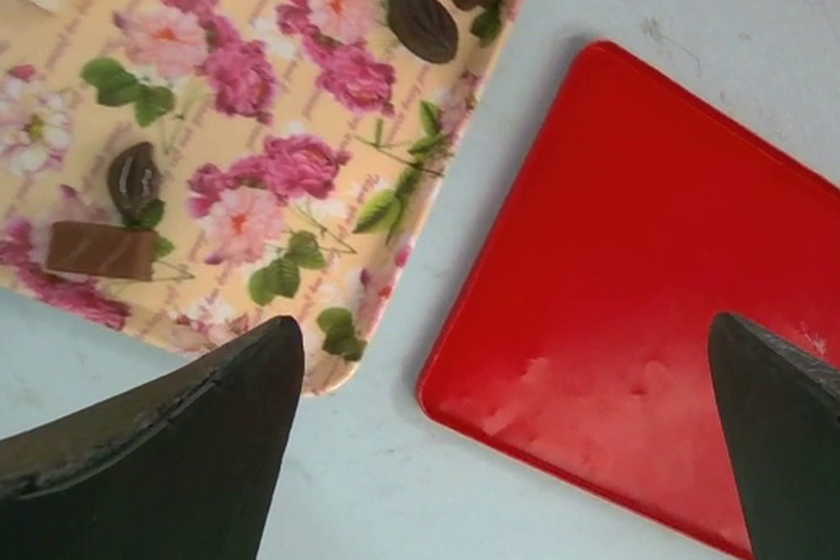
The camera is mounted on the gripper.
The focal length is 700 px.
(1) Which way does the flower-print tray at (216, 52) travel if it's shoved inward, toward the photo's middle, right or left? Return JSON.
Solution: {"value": "right"}
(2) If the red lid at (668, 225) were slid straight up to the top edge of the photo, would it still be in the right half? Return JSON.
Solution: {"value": "yes"}
